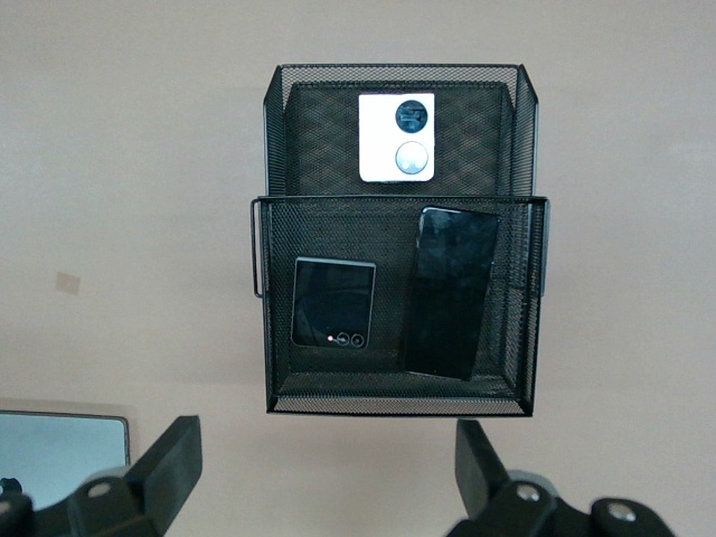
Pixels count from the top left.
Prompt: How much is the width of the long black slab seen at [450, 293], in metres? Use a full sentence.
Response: The span of the long black slab seen at [450, 293] from edge to edge is 0.069 m.

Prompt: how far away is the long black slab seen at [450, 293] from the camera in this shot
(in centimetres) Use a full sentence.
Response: The z-distance from the camera to the long black slab seen at [450, 293] is 40.5 cm.

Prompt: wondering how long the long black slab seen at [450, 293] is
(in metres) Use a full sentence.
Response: The longest measurement of the long black slab seen at [450, 293] is around 0.159 m.

